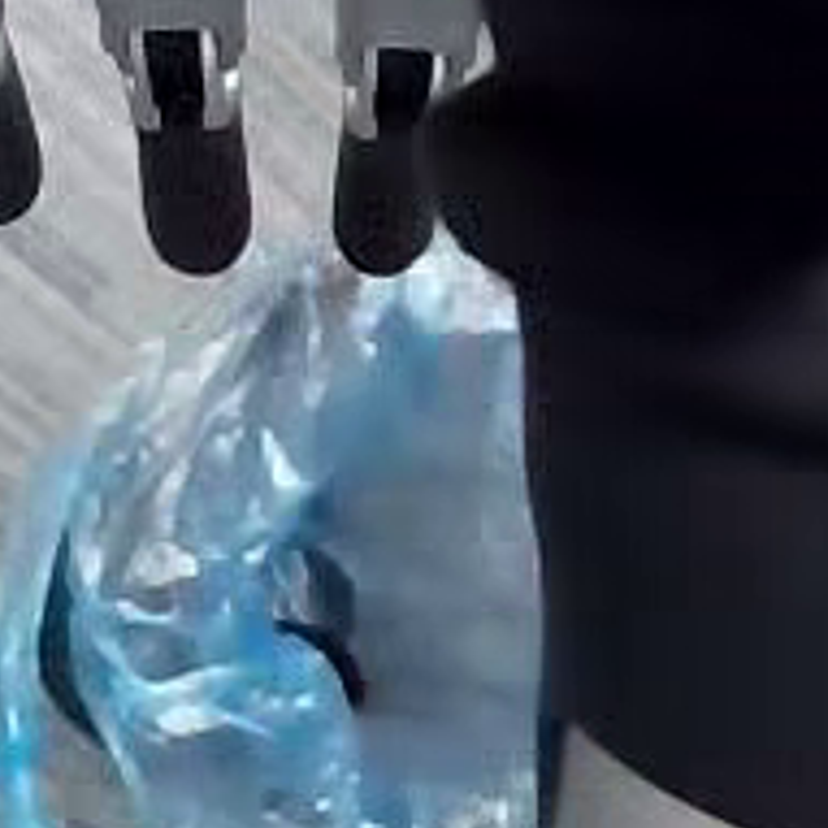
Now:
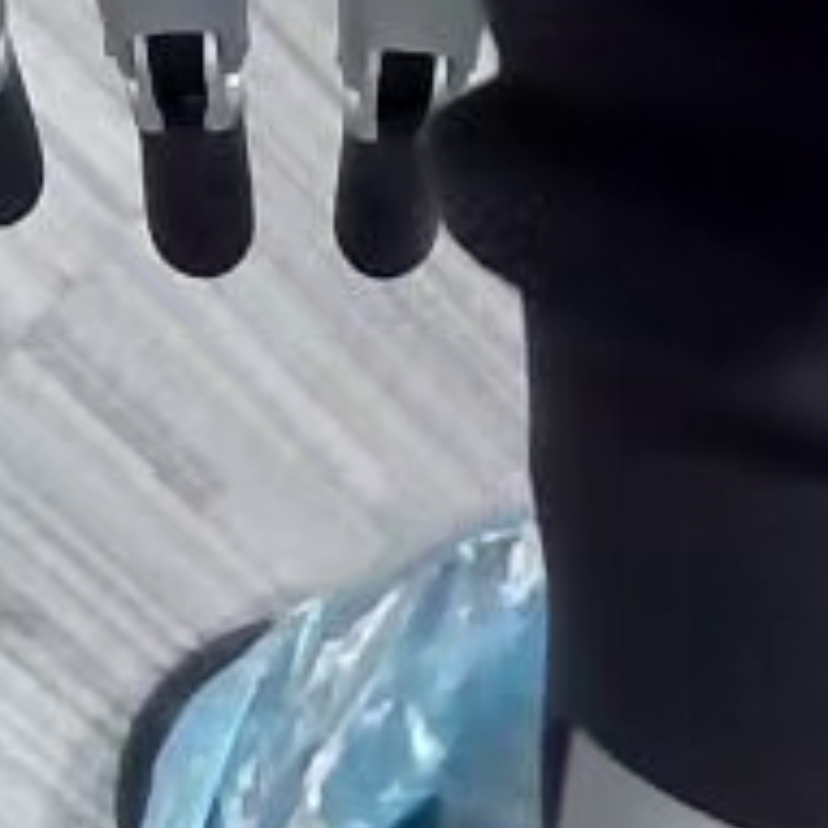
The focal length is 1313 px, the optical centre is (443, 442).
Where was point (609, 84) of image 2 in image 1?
on the gripper
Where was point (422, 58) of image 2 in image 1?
on the gripper
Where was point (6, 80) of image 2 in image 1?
on the gripper
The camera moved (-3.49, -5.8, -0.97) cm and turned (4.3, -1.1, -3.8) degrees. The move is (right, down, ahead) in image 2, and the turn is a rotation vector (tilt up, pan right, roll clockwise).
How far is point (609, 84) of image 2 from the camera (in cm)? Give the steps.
Match in image 1: it moves with the camera, so can't triangulate
Depth ≈ 6.1 cm
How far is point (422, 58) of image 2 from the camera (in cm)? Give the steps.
Match in image 1: it moves with the camera, so can't triangulate
Depth ≈ 14.3 cm
